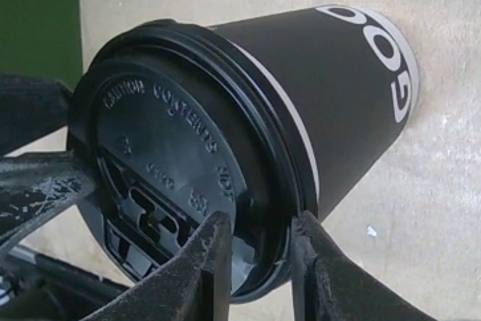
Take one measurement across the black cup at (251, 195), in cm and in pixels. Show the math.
Real size ≈ 7.7 cm
Endpoints: (236, 23), (261, 295)
Size in the image = √((261 - 236)² + (295 - 23)²) = 273 px
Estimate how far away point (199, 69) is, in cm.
15.0
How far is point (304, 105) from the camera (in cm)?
15.6
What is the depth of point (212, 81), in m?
0.149
